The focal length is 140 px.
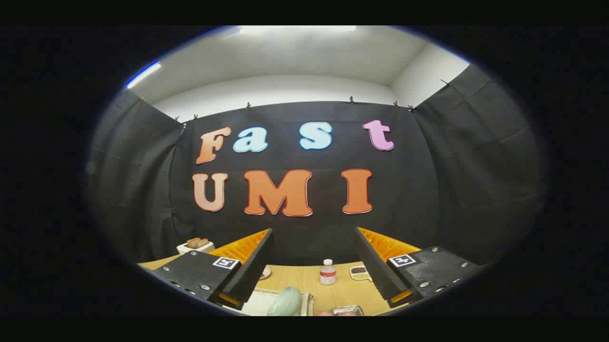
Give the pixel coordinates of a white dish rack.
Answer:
(259,304)

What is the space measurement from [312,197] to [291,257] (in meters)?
0.301

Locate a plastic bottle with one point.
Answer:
[327, 272]

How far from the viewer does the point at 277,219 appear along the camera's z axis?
56.6 centimetres

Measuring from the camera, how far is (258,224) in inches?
22.52

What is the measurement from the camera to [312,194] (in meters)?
0.572

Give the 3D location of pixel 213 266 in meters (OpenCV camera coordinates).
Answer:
(-0.049, 0.058, 0.056)

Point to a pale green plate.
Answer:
(285,301)

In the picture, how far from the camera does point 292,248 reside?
0.537 meters

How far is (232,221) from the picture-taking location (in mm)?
585

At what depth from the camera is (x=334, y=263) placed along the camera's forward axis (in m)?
0.496

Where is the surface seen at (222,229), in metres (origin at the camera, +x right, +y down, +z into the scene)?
(-0.362, 0.290, 0.580)

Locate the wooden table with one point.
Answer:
(304, 280)

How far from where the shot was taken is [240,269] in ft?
0.212

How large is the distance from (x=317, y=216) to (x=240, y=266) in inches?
20.66

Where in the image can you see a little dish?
(265, 272)

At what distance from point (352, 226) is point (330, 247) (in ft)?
0.461

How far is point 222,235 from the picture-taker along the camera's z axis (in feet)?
1.878

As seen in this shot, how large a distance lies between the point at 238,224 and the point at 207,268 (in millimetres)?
597

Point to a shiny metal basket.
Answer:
(347, 309)
